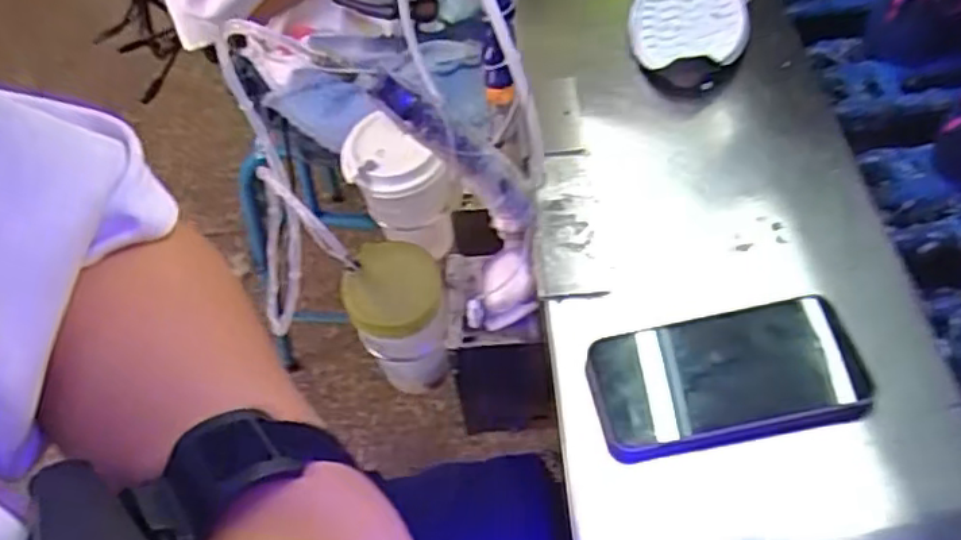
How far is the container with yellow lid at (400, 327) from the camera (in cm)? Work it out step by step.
Edge pixels: (388, 241), (406, 393)
True span across the view ≈ 12.5 cm
Span in the image = √((406 − 388)² + (393 − 241)²) = 153 px
Focal length ≈ 780 px
Depth = focal length × true span ÷ span in the image = 780 × 12.5 ÷ 153 = 63.7 cm
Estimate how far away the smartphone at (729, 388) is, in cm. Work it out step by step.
Edge pixels: (595, 405), (858, 353)
True span across the view ≈ 16.6 cm
Span in the image = √((858 − 595)² + (405 − 353)²) = 268 px
Depth = focal length × true span ÷ span in the image = 780 × 16.6 ÷ 268 = 48.3 cm
